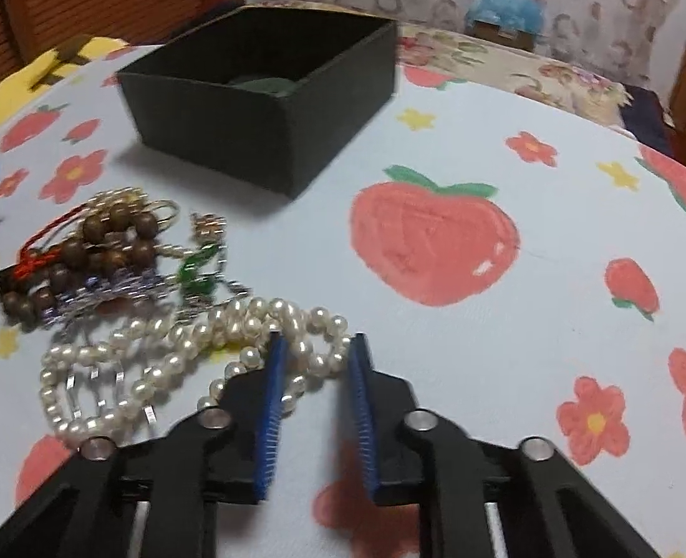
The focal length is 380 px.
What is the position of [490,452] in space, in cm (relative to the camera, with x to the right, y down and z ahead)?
(3.3, 3.9, 7.6)

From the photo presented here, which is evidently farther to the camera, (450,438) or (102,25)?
(102,25)

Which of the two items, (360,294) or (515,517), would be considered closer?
(515,517)

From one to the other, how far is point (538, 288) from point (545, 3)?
1987mm

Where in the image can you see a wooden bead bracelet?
(101, 243)

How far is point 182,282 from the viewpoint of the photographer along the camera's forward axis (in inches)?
5.90

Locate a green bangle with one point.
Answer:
(267, 83)

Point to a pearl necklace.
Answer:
[170,349]

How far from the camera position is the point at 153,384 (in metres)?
0.118

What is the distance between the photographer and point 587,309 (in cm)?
14.3

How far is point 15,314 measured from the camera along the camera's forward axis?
13.5 centimetres

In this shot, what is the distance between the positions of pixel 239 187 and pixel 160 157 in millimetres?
68

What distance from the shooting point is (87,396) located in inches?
4.77

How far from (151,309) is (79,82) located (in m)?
0.362

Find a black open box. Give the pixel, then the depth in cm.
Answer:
(207,118), 16.6 cm

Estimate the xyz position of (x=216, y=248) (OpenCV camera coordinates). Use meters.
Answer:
(-0.056, -0.013, 0.164)

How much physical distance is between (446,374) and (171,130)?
18.5cm

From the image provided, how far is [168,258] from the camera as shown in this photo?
0.531 ft

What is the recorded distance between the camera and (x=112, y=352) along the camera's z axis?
0.418 ft

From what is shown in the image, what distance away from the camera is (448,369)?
13.1cm

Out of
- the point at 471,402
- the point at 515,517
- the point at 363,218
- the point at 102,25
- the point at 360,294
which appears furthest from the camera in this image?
the point at 102,25
